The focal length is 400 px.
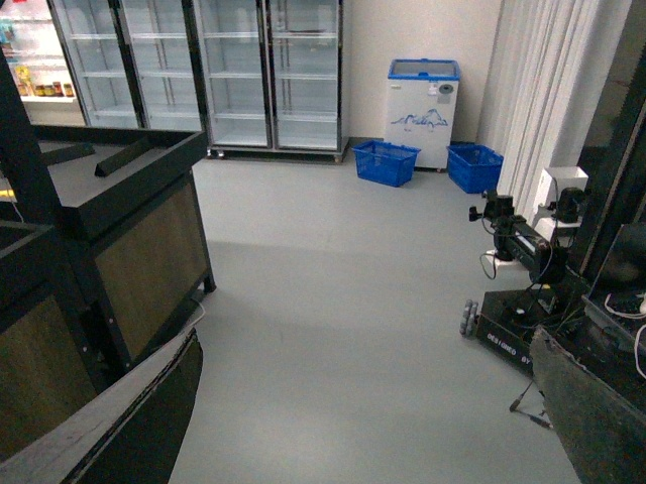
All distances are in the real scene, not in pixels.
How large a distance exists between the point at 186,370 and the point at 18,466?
0.112ft

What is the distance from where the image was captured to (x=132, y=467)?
0.231ft

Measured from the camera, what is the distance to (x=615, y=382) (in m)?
0.077

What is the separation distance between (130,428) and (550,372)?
0.088 meters

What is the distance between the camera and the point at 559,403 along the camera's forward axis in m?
0.088

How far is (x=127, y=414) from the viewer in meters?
0.069

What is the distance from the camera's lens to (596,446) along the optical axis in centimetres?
7.9

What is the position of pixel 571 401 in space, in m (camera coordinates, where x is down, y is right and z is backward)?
(0.033, 0.053, -0.085)

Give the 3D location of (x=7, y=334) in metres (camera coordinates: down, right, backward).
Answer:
(0.166, -0.600, -0.755)

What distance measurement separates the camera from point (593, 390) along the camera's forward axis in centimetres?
7.9

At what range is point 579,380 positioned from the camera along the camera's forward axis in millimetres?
82

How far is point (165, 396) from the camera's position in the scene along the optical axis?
0.080 meters

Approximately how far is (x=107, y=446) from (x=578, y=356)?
9.2 cm
